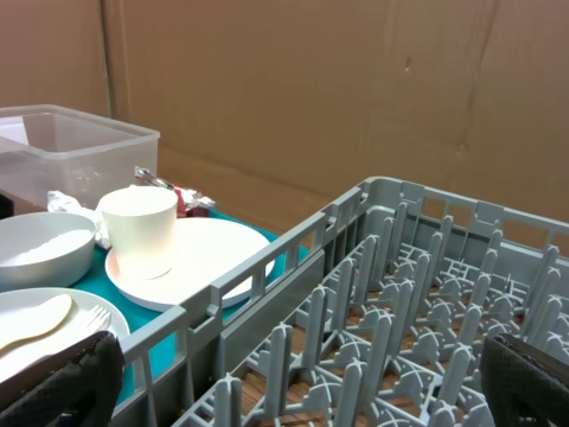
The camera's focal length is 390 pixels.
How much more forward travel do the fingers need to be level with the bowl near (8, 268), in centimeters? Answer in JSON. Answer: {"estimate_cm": 22.0}
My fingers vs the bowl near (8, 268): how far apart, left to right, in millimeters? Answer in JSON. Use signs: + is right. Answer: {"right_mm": -267}
